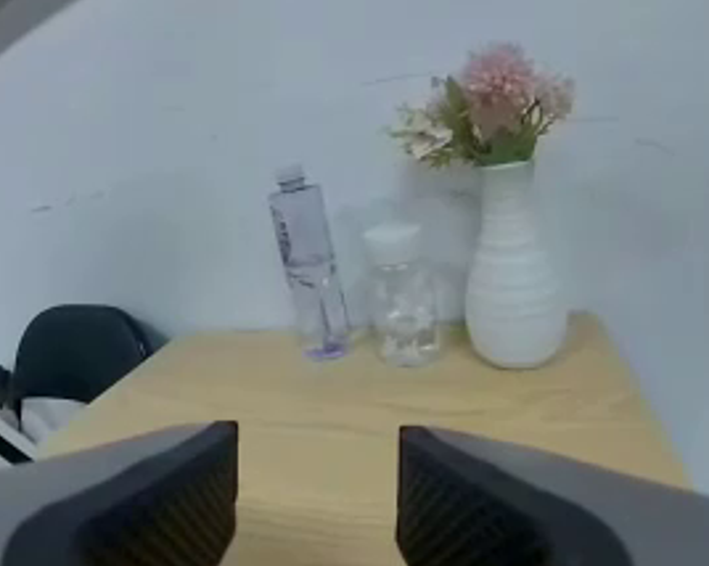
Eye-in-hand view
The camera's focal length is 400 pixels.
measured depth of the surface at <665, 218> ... 40.0 centimetres.
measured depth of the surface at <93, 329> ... 63.6 centimetres.
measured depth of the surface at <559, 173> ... 41.6 centimetres.
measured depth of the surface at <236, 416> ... 39.7 centimetres.
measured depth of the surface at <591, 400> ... 32.4 centimetres.
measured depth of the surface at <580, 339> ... 41.0 centimetres.
